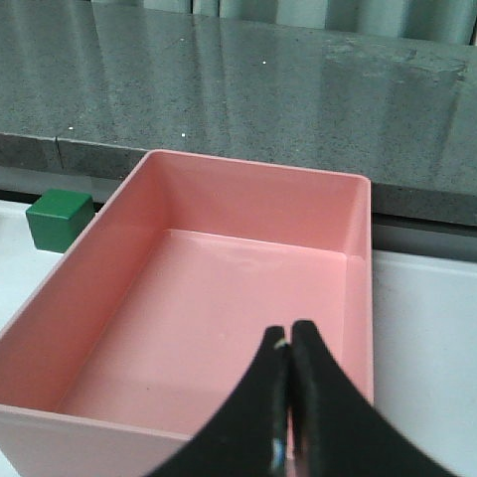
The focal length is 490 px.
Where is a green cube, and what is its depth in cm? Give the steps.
Position in the image: (59, 216)
Edges: (35, 243), (77, 192)
Apparent size = √((77 - 35)² + (243 - 192)²) = 66 px
Actual size ≈ 6.9 cm
Distance from the camera = focal length × actual size / apparent size = 490 × 6.9 / 66 = 51.2 cm
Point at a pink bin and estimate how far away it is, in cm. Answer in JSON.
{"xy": [209, 250], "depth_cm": 53.9}
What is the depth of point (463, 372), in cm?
43.7
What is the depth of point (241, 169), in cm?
50.9
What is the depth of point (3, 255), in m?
0.517
